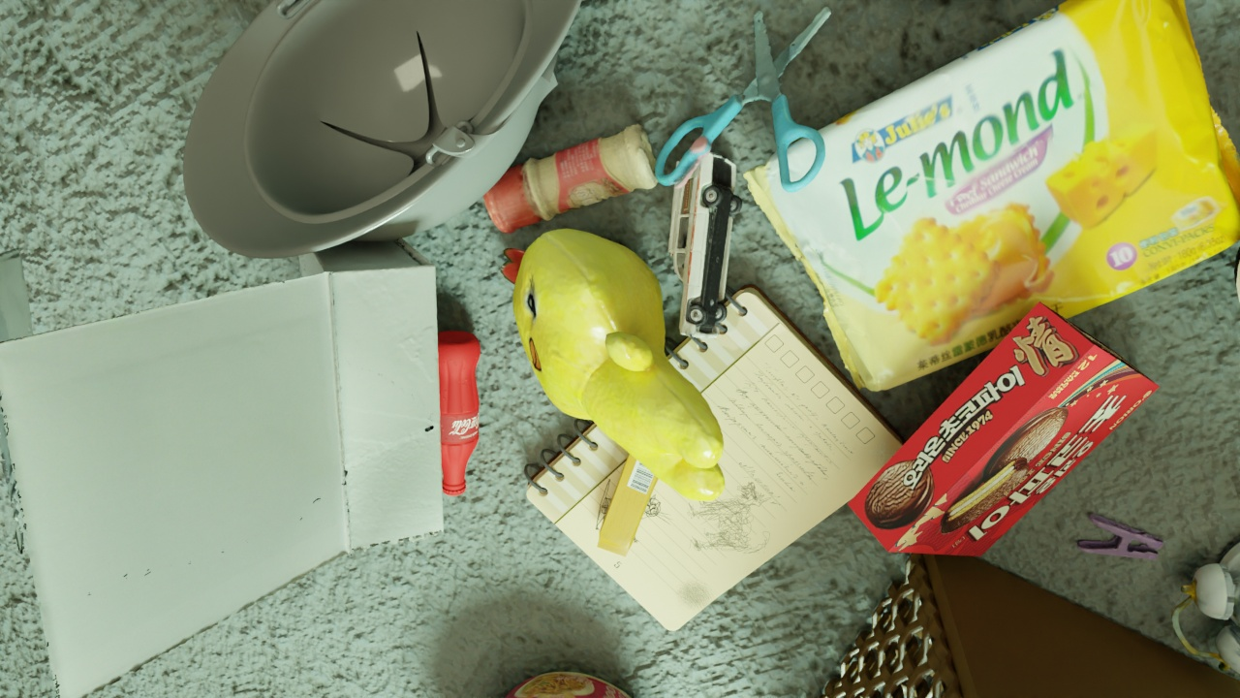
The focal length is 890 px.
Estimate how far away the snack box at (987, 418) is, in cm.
52.3
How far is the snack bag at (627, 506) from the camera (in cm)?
60.5
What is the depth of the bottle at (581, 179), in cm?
56.2
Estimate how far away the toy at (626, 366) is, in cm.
53.5
